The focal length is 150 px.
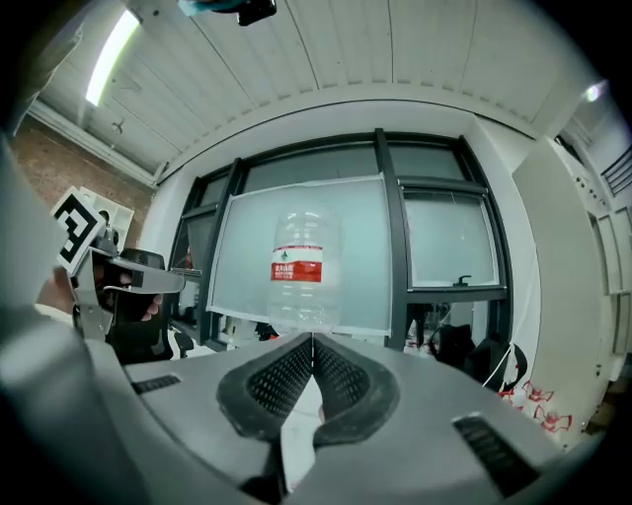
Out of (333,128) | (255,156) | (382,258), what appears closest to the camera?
(382,258)

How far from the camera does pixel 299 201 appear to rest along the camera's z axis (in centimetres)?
124.6

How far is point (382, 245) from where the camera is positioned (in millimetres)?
982

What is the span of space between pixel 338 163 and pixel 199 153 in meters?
1.839

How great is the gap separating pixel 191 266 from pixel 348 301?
182.8 centimetres

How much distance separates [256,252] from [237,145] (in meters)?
1.339

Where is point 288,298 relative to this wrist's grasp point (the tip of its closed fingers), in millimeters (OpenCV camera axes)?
(-65, 56, 280)

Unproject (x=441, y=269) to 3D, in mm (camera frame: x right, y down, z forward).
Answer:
(851, 81, 832)

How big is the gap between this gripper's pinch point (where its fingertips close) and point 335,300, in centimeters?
32.3

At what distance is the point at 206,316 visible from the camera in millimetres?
1237

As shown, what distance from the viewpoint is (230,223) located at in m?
1.426

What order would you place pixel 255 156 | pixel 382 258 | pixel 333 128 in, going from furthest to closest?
pixel 255 156, pixel 333 128, pixel 382 258

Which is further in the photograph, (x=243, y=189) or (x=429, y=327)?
(x=243, y=189)

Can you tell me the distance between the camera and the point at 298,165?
1459mm

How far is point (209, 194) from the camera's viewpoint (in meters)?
1.788

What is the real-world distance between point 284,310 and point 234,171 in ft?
6.019

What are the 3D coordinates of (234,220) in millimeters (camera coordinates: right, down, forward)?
(-846, -389, 1420)

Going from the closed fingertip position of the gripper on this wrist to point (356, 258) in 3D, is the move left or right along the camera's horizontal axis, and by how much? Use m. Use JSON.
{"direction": "right", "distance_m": 0.292}

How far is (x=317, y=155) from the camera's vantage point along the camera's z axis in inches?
56.36

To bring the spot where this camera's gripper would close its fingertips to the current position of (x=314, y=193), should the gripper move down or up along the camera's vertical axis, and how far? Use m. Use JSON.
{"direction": "up", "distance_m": 0.604}

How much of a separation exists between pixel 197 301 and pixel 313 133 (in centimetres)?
225.1

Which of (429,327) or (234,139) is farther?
(234,139)

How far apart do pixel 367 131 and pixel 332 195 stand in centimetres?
83.6

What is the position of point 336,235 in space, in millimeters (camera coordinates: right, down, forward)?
(62, -68, 446)

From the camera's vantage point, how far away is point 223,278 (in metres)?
1.304

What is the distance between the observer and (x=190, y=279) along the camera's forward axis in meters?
1.371

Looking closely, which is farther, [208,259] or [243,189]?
[243,189]
